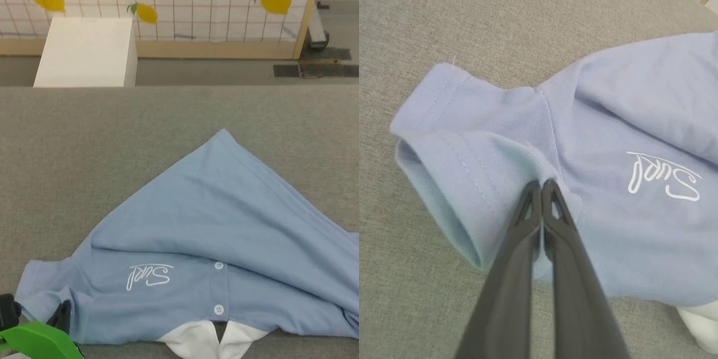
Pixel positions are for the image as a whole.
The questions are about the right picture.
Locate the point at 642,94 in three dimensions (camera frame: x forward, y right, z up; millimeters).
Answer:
(191, 82, 68)

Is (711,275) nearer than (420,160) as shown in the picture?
No

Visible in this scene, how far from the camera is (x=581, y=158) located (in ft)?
0.518

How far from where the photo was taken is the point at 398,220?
0.431 feet

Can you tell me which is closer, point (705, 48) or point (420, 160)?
point (420, 160)

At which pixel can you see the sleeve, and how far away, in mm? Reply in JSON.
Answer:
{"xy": [450, 149], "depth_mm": 107}

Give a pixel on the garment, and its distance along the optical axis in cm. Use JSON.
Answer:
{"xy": [653, 110], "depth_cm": 18.6}

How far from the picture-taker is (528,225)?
8.2 centimetres

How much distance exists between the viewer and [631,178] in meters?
0.160

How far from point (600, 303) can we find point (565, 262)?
0.014m

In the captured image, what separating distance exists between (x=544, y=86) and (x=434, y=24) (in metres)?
0.088

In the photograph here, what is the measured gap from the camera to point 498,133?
5.52 inches

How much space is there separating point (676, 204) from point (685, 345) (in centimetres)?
10.4

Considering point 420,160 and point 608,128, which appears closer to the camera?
point 420,160

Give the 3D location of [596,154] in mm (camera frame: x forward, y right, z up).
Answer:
(165, 39, 17)

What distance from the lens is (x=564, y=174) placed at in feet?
0.504

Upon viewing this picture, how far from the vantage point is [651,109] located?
7.30 inches

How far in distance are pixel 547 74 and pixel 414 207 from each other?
0.127 meters

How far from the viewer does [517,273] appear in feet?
0.219
